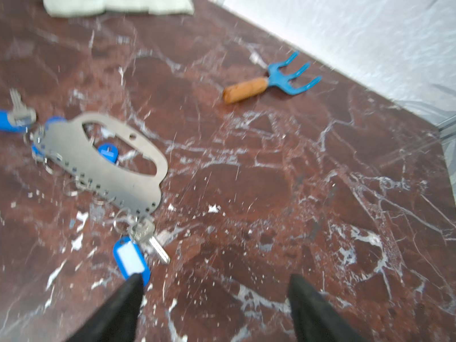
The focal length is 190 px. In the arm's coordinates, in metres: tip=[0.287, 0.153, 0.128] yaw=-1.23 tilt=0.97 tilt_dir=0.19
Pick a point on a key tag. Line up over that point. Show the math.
Key tag: at (128, 255)
Spot straight below the gripper: (190, 281)
Offset right in the image ≈ -0.064 m
Offset up in the image ≈ 0.021 m
Image right, in the arm's axes = (cos(yaw), sin(yaw)) = (cos(-1.23), sin(-1.23)) = (0.334, -0.942)
Image up, in the arm's axes = (-sin(yaw), cos(yaw)) = (0.942, 0.334)
Move = offset right · image right + offset up · image up = -0.064 · (0.334, -0.942) + 0.021 · (0.942, 0.334) = (-0.002, 0.067) m
New position = tip + move = (0.287, 0.153) + (-0.002, 0.067) = (0.285, 0.220) m
Distance to move = √((-0.002)² + 0.067²) = 0.067 m
Lined up before moving (within 0.02 m)? 0.067 ≥ 0.02, so no
